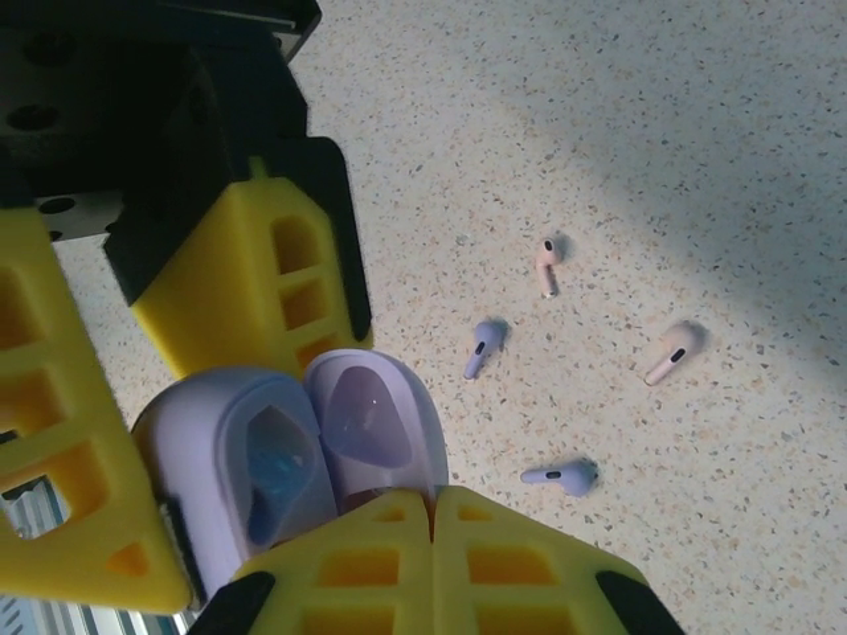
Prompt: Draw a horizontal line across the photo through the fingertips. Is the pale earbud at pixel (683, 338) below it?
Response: no

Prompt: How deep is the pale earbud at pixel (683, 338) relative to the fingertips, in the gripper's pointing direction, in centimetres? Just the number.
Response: 15.2

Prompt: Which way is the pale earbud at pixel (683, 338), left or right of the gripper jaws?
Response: right

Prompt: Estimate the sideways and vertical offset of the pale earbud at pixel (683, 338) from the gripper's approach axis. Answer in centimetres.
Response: 12.2 right / 4.4 down

